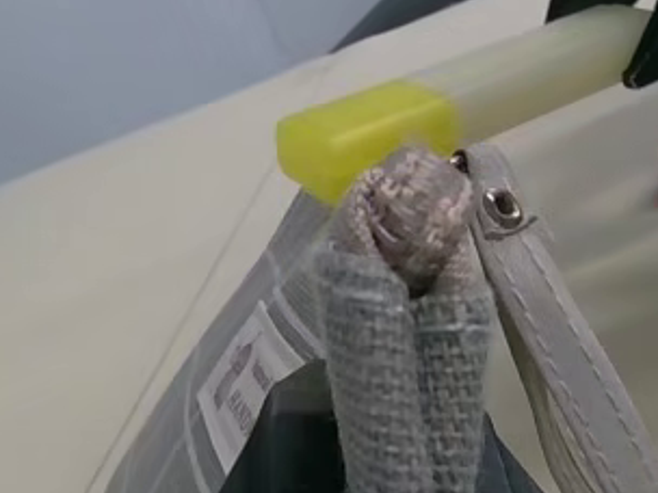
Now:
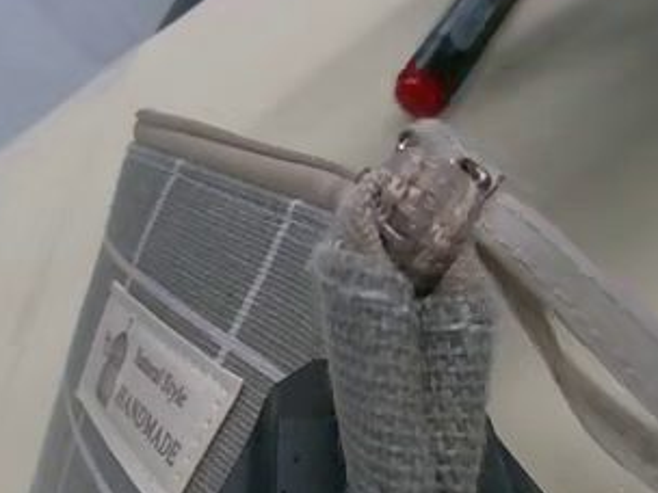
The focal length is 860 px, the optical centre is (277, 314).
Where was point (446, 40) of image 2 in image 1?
out of view
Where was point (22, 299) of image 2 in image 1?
[215, 248]
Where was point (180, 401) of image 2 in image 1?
hidden
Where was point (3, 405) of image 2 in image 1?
[188, 340]
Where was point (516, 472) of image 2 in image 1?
on the gripper
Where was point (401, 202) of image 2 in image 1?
moved
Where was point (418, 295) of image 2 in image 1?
on the gripper
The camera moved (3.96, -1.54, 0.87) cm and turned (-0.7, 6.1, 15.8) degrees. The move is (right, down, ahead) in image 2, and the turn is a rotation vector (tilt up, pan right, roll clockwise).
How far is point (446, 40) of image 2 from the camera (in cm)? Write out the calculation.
Same point in image 1: out of view, so can't triangulate
Depth: about 29.1 cm
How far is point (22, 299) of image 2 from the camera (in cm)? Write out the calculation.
Same point in image 1: (215, 248)
Lens distortion: small
Without the rotation = (215, 248) rotated by (0.7, -6.1, -15.8) degrees = (106, 269)
Shift in x = 106 - 22 = 84 px
Pixels from centre = 106 - 277 = -171 px
Depth = (focal length * move right - pixels from centre * move ahead) / shift = (860 * 3.96 - (-171) * 0.87) / 84 = (3405.6 - (-148.77)) / 84 = 3554.37 / 84 = 42.3 cm
